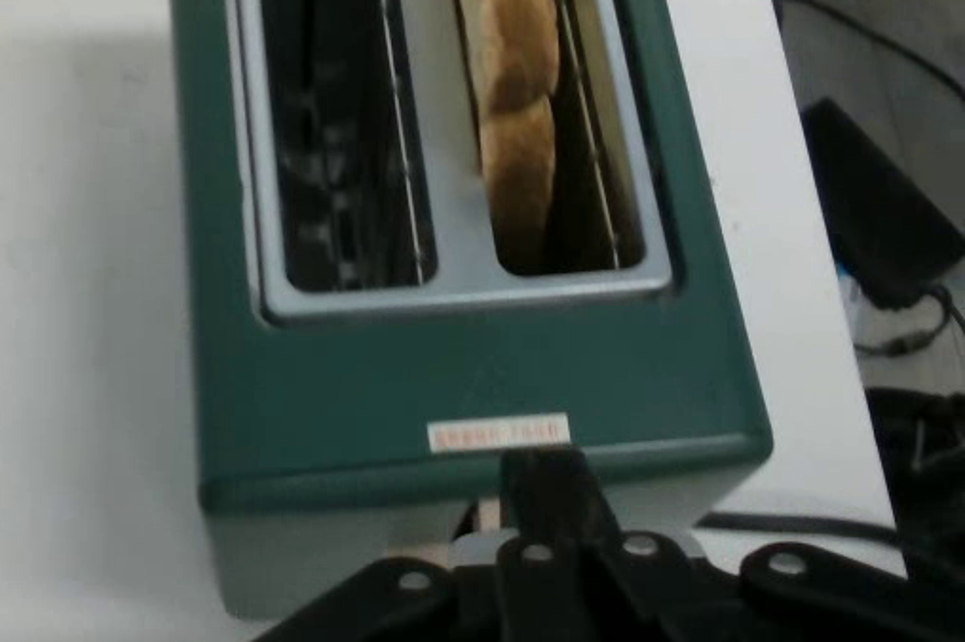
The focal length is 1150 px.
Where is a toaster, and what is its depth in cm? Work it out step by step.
Pixel: (377, 358)
Endpoints: (190, 275), (723, 244)
Size in pixels = √((723 − 190)² + (275 − 244)²) = 534 px
Physical size ≈ 12.1 cm
Depth = focal length × physical size ÷ size in pixels = 1150 × 12.1 ÷ 534 = 26.1 cm
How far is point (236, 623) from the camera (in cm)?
37.4
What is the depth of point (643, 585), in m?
0.141
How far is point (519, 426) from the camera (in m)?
0.241
